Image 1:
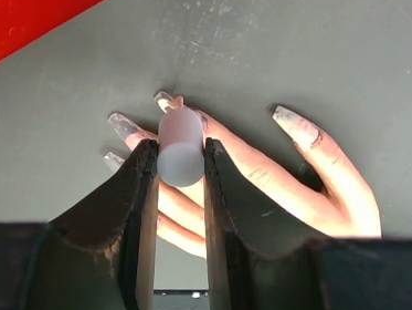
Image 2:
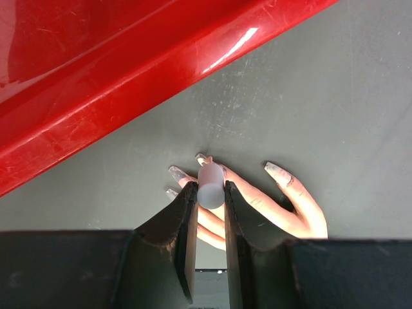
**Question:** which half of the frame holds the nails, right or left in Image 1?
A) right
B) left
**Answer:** A

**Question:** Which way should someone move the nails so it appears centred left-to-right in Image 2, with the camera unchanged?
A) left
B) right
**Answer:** A

